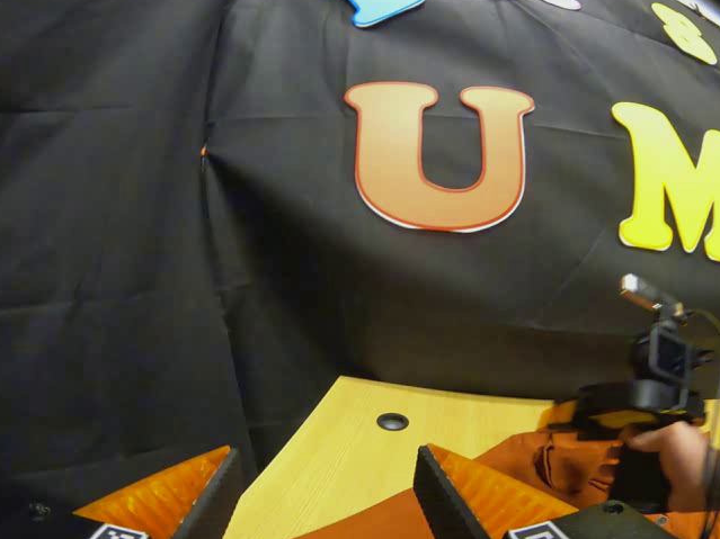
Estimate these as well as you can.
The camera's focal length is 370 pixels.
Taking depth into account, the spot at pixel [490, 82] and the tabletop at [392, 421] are 0.710 m apart.
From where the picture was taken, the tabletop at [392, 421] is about 0.559 m away.
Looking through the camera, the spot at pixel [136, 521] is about 0.064 m away.
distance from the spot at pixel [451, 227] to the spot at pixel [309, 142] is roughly 0.308 m
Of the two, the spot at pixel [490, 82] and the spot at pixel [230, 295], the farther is the spot at pixel [230, 295].
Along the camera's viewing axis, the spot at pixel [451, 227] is 0.592 m out.
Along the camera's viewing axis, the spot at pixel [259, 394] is 0.724 m out.
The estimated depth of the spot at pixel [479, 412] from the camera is 0.583 m.
